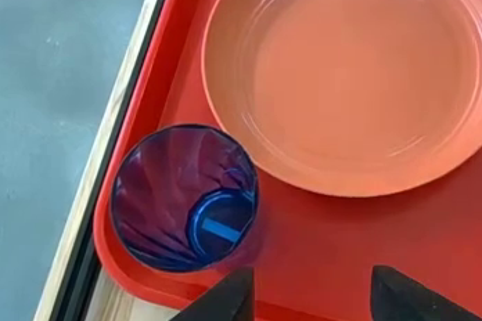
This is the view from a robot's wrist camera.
Would the gripper still be short of the cup at (x=183, y=216) after advancing 60 cm in the direction it points?
No.
Determine the left-right offset of the cup at (x=183, y=216) from the fingertips. (in centimetres)
8.7 left
